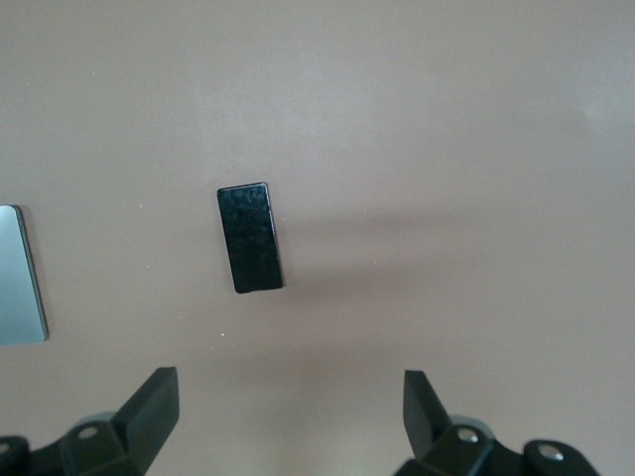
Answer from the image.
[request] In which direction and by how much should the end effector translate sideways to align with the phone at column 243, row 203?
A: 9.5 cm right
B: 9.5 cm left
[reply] B
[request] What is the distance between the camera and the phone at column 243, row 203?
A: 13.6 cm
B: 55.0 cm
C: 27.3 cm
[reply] B
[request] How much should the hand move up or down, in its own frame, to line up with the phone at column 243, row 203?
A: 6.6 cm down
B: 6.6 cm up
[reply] B
